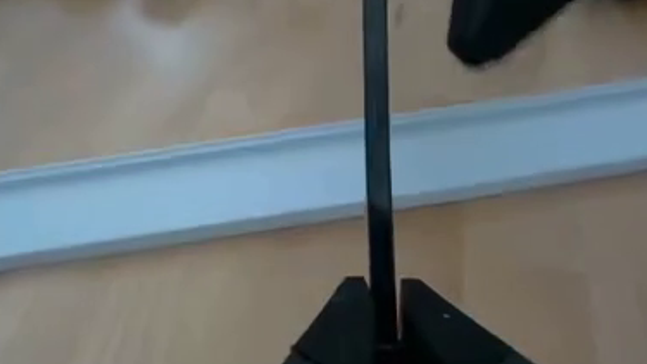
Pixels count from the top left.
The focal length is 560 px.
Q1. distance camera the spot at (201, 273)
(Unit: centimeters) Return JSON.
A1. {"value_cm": 21.2}

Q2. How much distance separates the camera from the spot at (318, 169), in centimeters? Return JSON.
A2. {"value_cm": 24.3}

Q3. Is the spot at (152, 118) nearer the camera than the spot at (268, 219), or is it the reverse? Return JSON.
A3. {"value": "spot at (268, 219)"}

